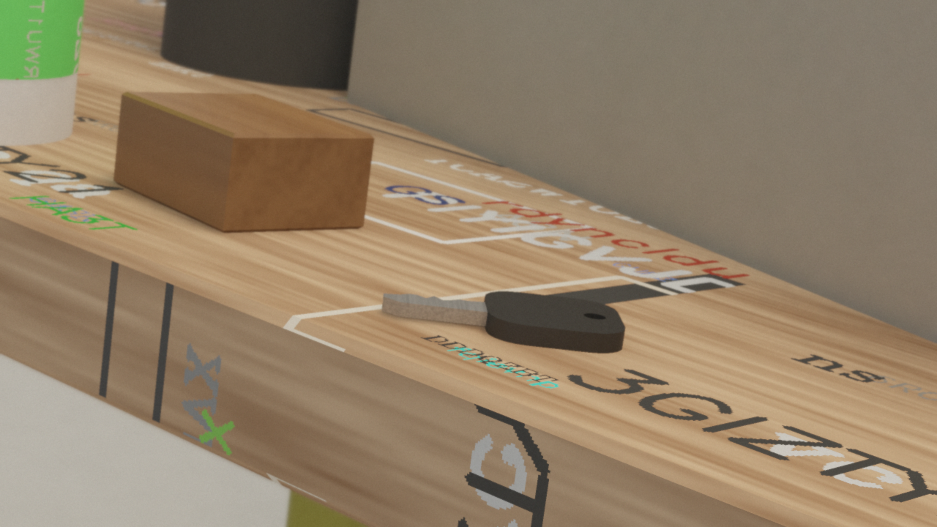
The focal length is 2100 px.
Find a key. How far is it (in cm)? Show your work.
Position in the image: (523, 318)
Edges: (382, 302), (624, 330)
Size in pixels = √((624 − 382)² + (330 − 302)²) = 244 px
Physical size ≈ 4.2 cm
Depth = focal length × physical size ÷ size in pixels = 2100 × 4.2 ÷ 244 = 36.1 cm
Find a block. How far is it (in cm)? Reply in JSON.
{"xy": [243, 162], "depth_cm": 41.0}
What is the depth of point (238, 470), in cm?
283.6
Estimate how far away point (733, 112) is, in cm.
45.1
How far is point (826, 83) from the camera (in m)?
0.426
